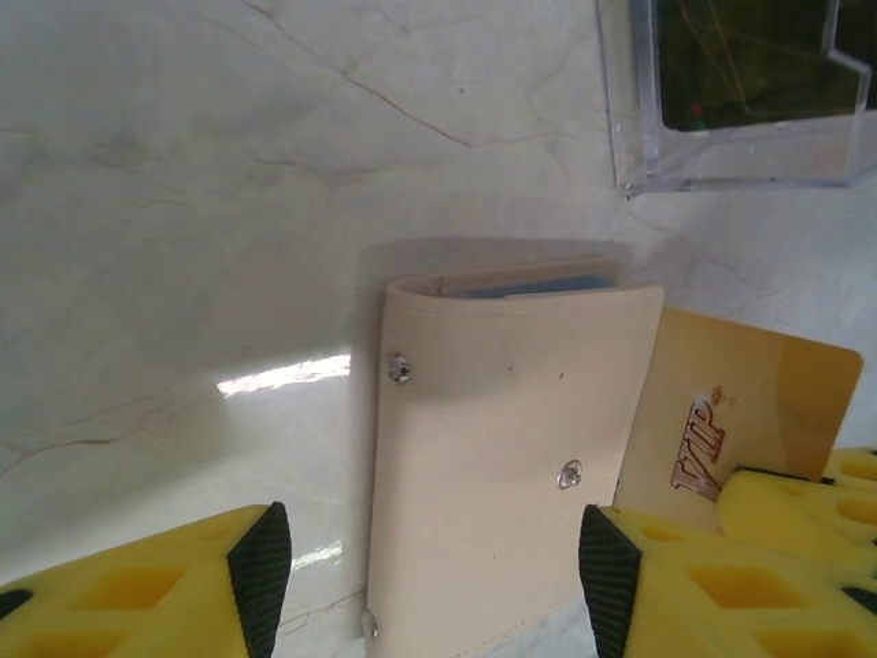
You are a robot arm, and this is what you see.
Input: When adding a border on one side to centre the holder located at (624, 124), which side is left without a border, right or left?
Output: Left
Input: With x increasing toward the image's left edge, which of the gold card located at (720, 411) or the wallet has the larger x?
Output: The wallet
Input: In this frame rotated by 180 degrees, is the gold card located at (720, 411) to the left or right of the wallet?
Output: Left
